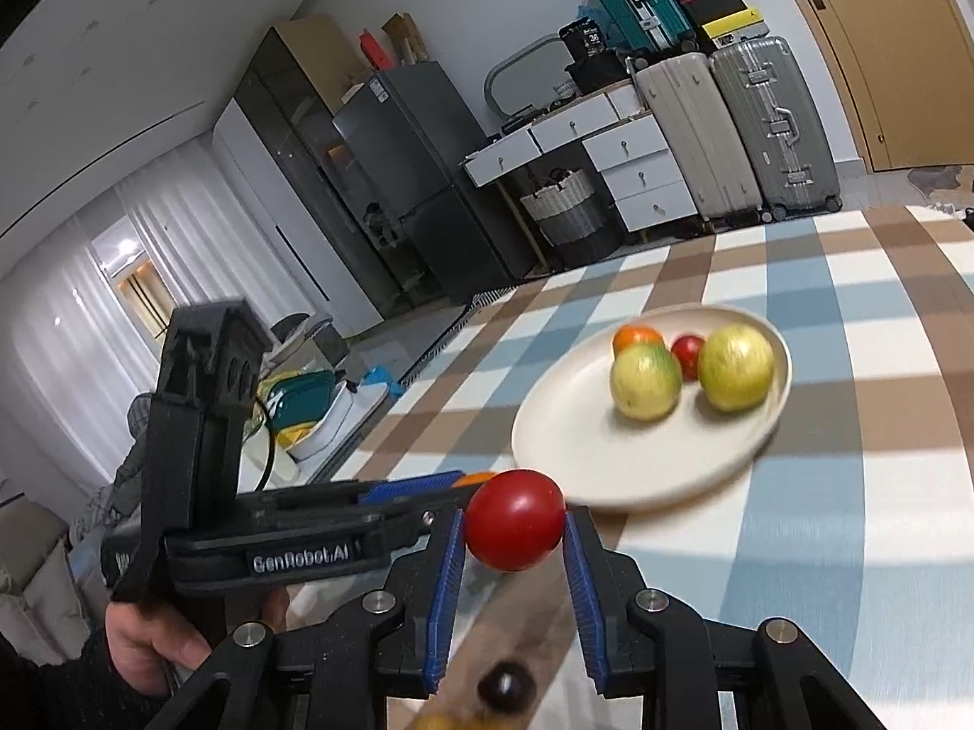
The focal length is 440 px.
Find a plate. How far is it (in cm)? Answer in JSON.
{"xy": [607, 461], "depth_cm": 27.5}
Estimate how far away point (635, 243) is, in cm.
192.6
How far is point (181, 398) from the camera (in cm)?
12.7
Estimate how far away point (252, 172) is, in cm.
262.1
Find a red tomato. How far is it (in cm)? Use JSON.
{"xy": [513, 518], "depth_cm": 11.6}
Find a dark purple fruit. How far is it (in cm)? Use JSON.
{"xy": [505, 689], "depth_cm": 16.6}
